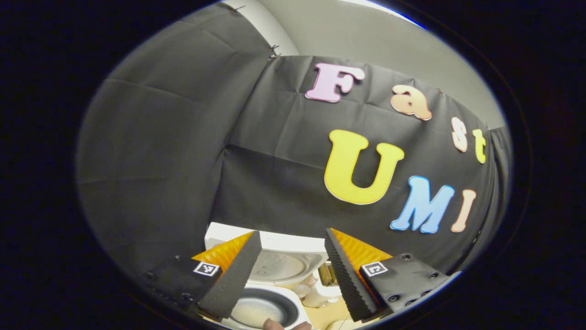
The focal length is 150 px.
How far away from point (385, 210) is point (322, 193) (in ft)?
0.94

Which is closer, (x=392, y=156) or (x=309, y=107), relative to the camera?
(x=392, y=156)

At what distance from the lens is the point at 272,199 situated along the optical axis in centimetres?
61.0

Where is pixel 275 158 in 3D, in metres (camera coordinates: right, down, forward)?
(-0.075, -0.046, 0.606)

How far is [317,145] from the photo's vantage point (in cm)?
56.5

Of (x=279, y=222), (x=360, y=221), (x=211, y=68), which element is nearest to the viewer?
(x=211, y=68)

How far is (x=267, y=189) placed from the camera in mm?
616

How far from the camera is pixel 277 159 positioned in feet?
1.98

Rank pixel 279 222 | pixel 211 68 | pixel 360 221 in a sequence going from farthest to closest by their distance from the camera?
pixel 279 222
pixel 360 221
pixel 211 68

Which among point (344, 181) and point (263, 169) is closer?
point (344, 181)

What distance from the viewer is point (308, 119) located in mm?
573

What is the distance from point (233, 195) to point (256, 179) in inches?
5.87

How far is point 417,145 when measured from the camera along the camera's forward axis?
42.0 cm

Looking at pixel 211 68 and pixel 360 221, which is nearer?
pixel 211 68

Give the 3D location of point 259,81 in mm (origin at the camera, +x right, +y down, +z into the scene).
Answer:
(-169, -498, 608)

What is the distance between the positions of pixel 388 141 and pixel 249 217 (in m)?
0.71

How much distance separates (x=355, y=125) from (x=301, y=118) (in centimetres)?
22.8

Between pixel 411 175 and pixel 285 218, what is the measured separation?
56.4 centimetres

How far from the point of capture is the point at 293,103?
597mm

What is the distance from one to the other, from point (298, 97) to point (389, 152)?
46.7 cm

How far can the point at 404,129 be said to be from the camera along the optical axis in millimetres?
444

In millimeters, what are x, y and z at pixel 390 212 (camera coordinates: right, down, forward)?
(404, 208, 487)

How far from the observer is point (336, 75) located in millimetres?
534
